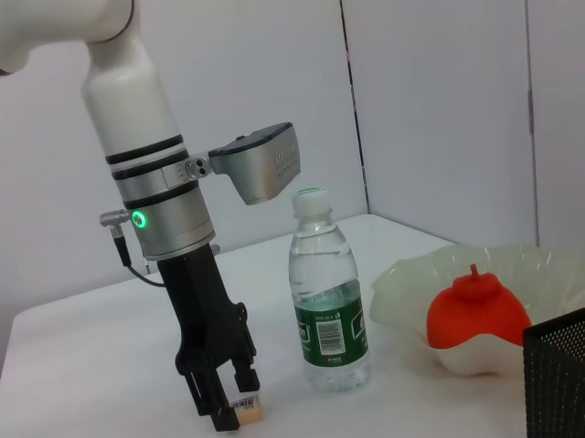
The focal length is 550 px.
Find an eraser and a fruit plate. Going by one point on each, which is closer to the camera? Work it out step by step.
Eraser: at (248, 409), depth ≈ 46.6 cm
Fruit plate: at (411, 284), depth ≈ 58.4 cm
Comparison: 46.6 < 58.4
Closer: eraser
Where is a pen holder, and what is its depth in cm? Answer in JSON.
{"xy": [557, 384], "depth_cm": 30.9}
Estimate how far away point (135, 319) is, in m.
0.721
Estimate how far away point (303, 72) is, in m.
0.914
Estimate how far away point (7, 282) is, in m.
0.831
